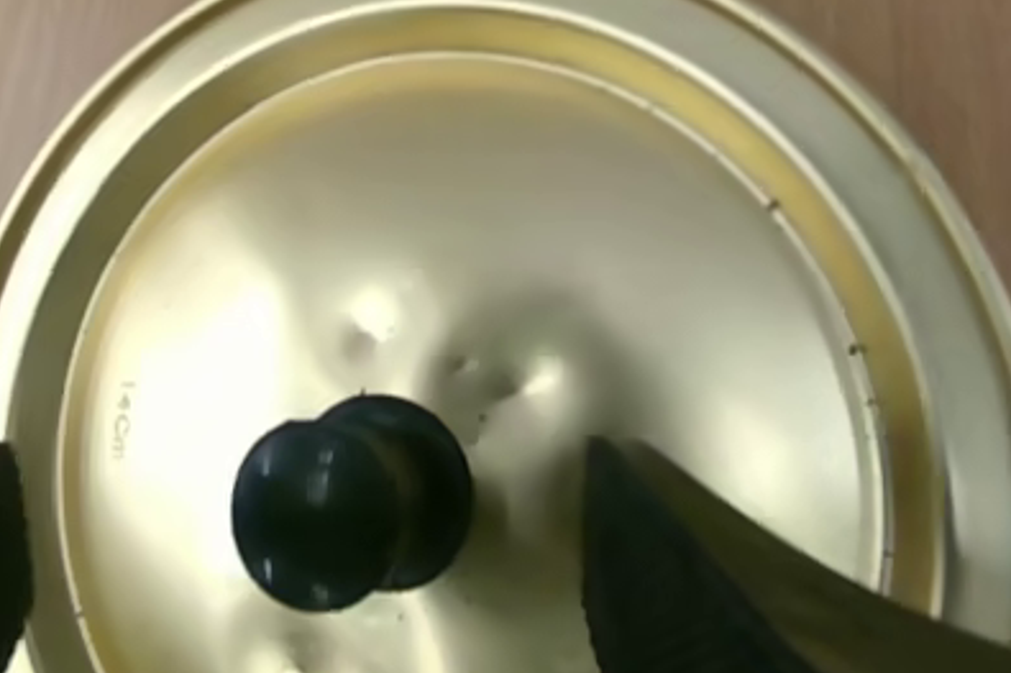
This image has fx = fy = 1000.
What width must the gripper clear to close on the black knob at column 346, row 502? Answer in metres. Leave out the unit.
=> 0.023
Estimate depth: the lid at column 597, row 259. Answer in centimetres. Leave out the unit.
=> 14.7
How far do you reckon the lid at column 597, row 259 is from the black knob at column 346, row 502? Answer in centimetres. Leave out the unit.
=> 5.2
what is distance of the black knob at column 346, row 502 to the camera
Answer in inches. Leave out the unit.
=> 4.7
